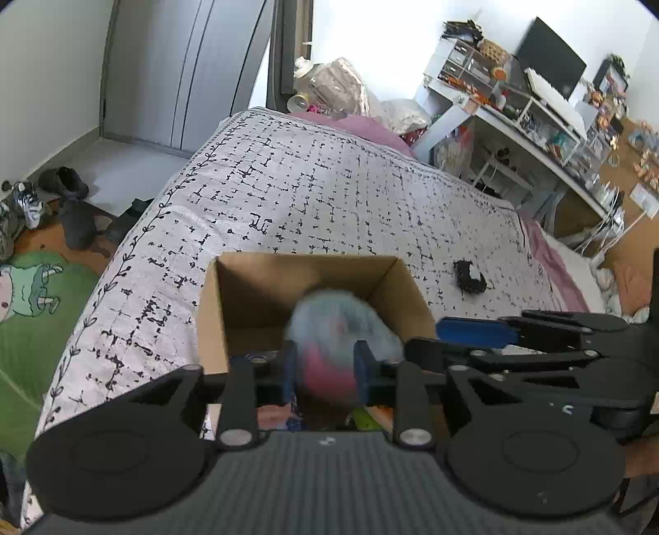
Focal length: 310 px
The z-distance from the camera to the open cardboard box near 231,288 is 21.9 cm.
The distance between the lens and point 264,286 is 22.9 cm.
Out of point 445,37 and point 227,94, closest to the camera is point 445,37.
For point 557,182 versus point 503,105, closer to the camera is point 503,105.
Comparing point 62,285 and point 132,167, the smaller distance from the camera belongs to point 62,285.
